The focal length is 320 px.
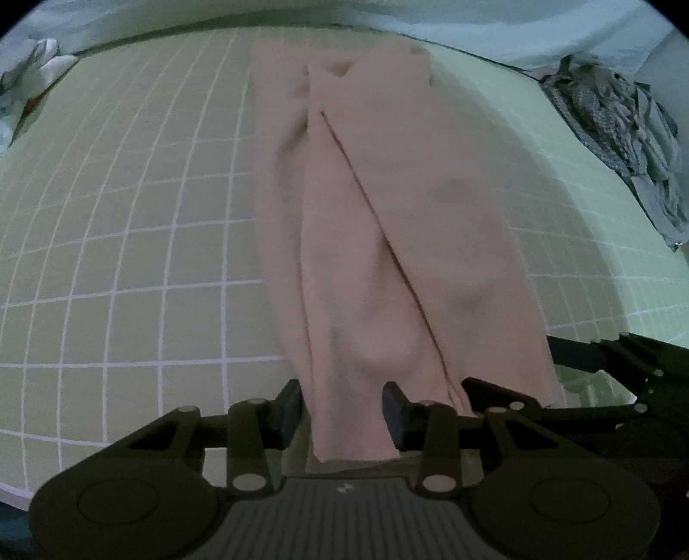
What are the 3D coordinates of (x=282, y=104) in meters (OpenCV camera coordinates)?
(-0.062, -0.196, 0.251)

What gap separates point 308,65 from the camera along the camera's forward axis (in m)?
0.28

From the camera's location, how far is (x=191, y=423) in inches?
3.24

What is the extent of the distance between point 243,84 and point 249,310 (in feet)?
0.86

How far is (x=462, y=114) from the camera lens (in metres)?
0.32

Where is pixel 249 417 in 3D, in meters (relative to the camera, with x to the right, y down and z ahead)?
(-0.030, 0.031, 0.090)

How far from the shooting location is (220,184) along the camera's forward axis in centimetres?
20.8

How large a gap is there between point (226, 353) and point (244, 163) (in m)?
0.15

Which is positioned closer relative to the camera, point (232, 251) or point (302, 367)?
point (302, 367)

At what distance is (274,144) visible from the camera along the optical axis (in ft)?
0.74

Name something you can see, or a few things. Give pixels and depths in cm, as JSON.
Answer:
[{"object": "green grid mat", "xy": [128, 215], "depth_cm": 18.5}, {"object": "long pink garment", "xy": [409, 215], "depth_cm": 20.0}]

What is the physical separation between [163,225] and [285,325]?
0.371 ft

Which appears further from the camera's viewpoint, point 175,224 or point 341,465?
point 175,224

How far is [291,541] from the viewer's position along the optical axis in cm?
4.2

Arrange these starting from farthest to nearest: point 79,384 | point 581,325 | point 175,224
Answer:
point 581,325 > point 175,224 > point 79,384

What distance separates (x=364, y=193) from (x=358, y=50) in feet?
1.08

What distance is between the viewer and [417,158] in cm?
23.7

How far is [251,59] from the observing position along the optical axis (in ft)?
0.97
